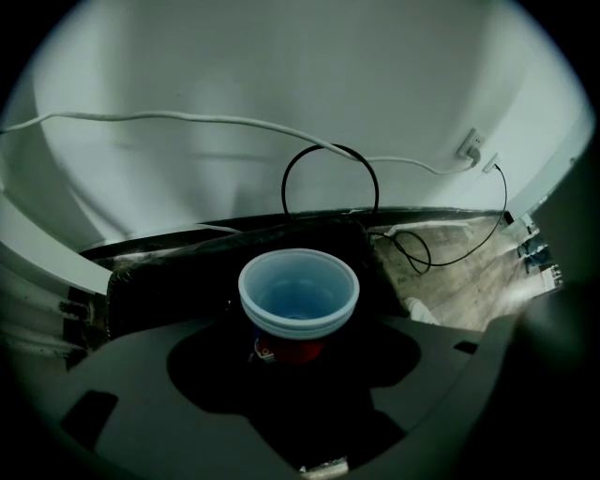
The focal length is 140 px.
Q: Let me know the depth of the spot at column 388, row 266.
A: 0.42 m
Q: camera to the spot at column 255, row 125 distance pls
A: 0.12 m
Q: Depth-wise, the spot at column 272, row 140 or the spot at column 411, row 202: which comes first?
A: the spot at column 272, row 140
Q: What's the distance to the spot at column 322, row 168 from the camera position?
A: 0.26 m
